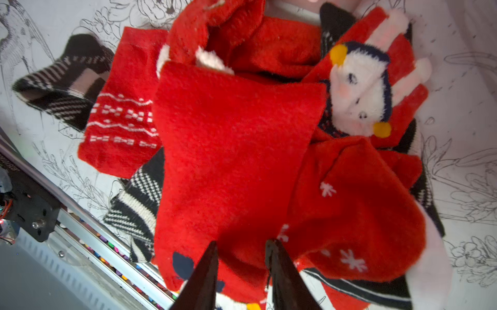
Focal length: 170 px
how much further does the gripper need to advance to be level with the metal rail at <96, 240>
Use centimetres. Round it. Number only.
10
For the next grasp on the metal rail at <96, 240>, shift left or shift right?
left
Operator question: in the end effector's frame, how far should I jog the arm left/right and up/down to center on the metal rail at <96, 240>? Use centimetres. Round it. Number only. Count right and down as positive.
-20, 12
